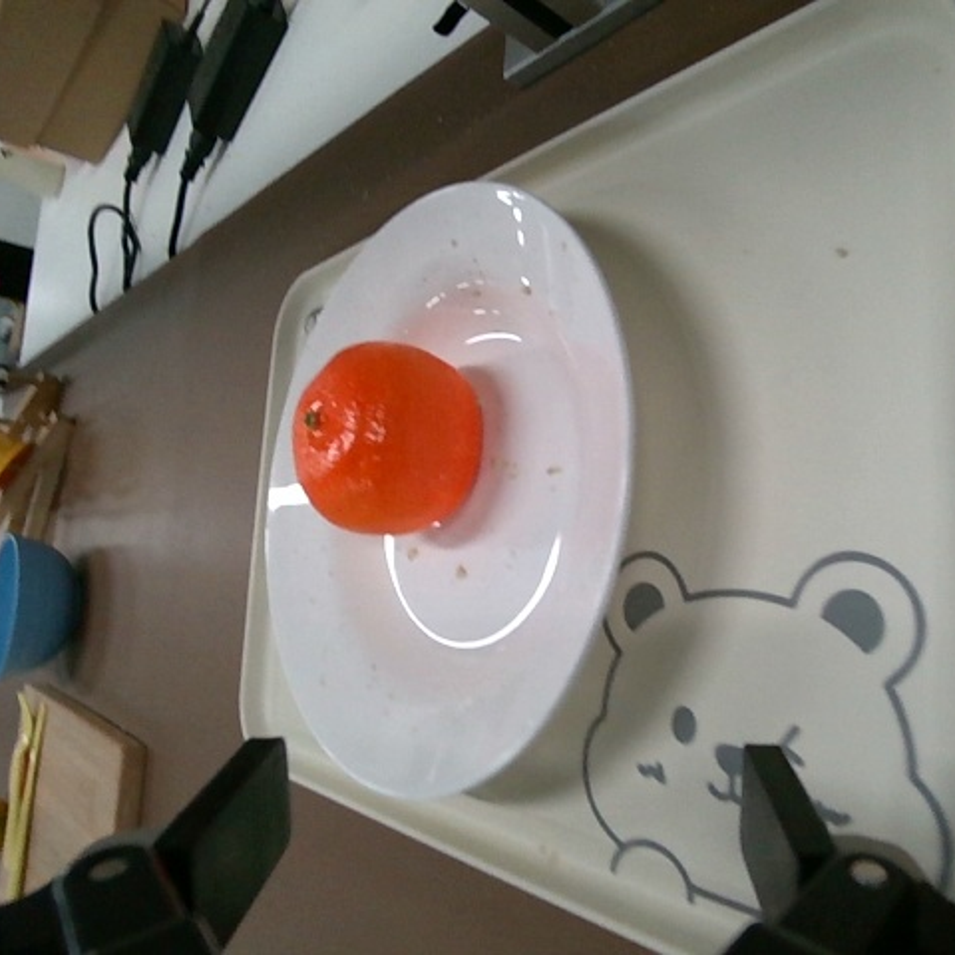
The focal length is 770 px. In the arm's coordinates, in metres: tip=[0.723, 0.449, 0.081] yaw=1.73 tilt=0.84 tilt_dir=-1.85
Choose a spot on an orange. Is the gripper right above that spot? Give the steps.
Orange: at (388, 418)
Going straight down, the gripper lands at: (726, 728)
Error right in the image ≈ -0.099 m
Error up in the image ≈ 0.102 m
Image right, in the arm's axes = (cos(yaw), sin(yaw)) = (cos(1.73), sin(1.73)) = (-0.159, 0.987)
Image up, in the arm's axes = (-sin(yaw), cos(yaw)) = (-0.987, -0.159)
Move = error right × image right + error up × image up = -0.099 × (-0.159, 0.987) + 0.102 × (-0.987, -0.159) = (-0.085, -0.114) m
Goal = tip + move = (0.723, 0.449) + (-0.085, -0.114) = (0.638, 0.335) m
Length of the move = √((-0.085)² + (-0.114)²) = 0.142 m
Lined up (within 0.02 m)? 0.142 ≥ 0.02, so no
